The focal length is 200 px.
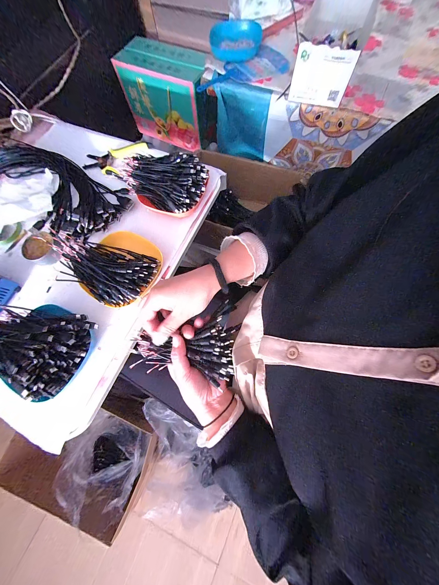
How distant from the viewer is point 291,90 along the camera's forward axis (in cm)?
47.9

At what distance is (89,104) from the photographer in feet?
2.609

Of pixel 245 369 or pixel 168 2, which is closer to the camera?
pixel 245 369

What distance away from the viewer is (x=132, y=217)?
42.5cm

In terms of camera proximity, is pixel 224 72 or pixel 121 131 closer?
pixel 224 72

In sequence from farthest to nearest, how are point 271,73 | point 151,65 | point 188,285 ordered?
point 151,65
point 271,73
point 188,285

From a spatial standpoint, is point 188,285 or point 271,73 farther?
point 271,73

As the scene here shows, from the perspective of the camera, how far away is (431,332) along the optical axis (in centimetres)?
20.2

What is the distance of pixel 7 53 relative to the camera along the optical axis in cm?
58.6

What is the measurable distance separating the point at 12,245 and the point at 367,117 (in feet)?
2.778

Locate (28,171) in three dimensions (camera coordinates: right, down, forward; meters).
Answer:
(-0.451, -0.287, 0.479)

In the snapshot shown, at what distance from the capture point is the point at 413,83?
1.601ft

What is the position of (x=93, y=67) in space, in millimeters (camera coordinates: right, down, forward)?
(-441, -787, 708)

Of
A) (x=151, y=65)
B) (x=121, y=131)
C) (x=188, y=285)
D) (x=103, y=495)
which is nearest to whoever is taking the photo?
(x=188, y=285)

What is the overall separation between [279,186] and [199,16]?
0.538m

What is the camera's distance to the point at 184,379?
283 millimetres

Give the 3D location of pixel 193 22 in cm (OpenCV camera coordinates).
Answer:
(-7.9, -84.0, 63.0)

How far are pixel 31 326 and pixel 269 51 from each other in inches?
33.11

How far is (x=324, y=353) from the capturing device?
0.186m

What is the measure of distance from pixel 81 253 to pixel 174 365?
0.255 meters

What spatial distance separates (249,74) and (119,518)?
1.200 m

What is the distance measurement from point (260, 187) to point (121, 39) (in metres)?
0.714

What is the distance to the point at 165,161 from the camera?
0.384 metres
